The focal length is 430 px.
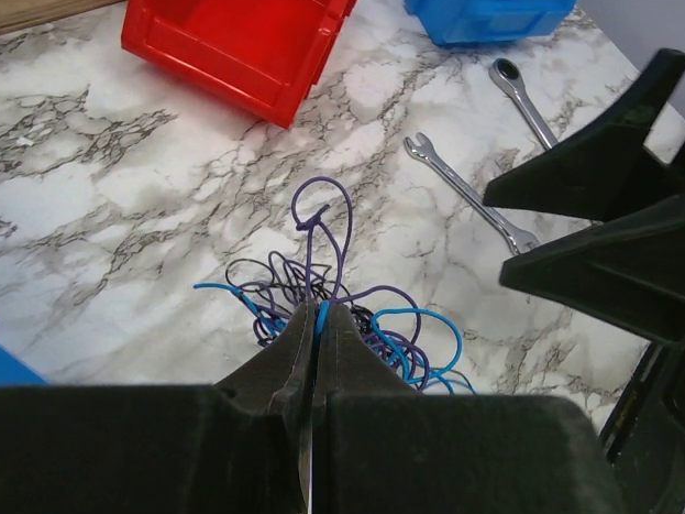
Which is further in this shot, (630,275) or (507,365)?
(507,365)

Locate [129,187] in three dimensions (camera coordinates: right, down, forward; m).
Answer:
(-0.134, -0.044, 0.270)

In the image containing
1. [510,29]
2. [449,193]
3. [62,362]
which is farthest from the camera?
[510,29]

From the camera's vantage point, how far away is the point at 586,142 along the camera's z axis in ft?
0.809

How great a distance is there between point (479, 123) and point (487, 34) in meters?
0.092

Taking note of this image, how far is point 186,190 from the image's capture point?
28.2 centimetres

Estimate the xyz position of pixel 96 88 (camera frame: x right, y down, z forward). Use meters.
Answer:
(-0.165, -0.113, 0.288)

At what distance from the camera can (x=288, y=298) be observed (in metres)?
0.278

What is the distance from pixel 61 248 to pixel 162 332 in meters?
0.075

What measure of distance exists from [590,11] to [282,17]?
452 millimetres

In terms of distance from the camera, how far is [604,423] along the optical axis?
0.326m

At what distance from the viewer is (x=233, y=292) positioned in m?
0.266

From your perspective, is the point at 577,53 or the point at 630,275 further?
the point at 577,53

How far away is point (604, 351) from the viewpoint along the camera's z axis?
1.160 ft

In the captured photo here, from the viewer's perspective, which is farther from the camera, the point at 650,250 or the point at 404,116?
the point at 404,116

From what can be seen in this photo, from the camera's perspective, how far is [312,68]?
0.280m

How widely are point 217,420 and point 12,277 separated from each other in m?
0.258

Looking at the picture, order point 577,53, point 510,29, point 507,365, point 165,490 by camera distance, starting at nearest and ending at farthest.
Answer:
1. point 165,490
2. point 507,365
3. point 510,29
4. point 577,53

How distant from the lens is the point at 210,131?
1.001 feet

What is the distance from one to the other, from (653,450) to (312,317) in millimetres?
354

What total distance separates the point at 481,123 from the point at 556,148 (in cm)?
16.6

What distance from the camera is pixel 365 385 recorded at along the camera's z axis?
3.13 inches

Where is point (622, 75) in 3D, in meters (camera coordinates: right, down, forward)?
(0.354, -0.229, 0.539)
